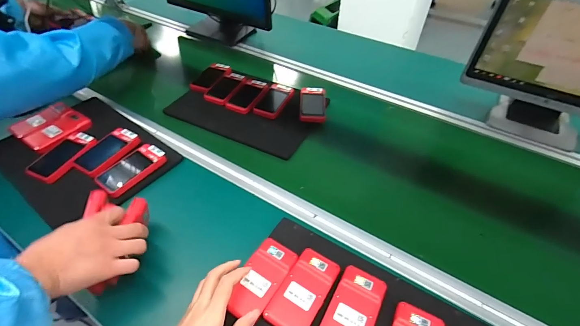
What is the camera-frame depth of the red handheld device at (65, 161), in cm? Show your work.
Opposite edges: (35, 178), (90, 135)
True size parallel to the image plane ≈ 13.8 cm
Size in the image = √((90 − 35)² + (178 − 135)²) = 70 px
Focal length ≈ 300 px
Depth = focal length × true size ÷ size in the image = 300 × 13.8 ÷ 70 = 59.1 cm
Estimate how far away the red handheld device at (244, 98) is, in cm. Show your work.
Opposite edges: (261, 81), (234, 111)
True size parallel to the image plane ≈ 10.6 cm
Size in the image = √((261 − 234)² + (111 − 81)²) = 40 px
Depth = focal length × true size ÷ size in the image = 300 × 10.6 ÷ 40 = 79.5 cm
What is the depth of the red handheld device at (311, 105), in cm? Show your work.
Opposite edges: (312, 87), (312, 122)
True size parallel to the image plane ≈ 8.8 cm
Size in the image = 122 − 87 = 35 px
Depth = focal length × true size ÷ size in the image = 300 × 8.8 ÷ 35 = 75.4 cm
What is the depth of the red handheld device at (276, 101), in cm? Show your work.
Opposite edges: (286, 86), (261, 116)
True size parallel to the image plane ≈ 9.9 cm
Size in the image = √((286 − 261)² + (116 − 86)²) = 39 px
Depth = focal length × true size ÷ size in the image = 300 × 9.9 ÷ 39 = 76.2 cm
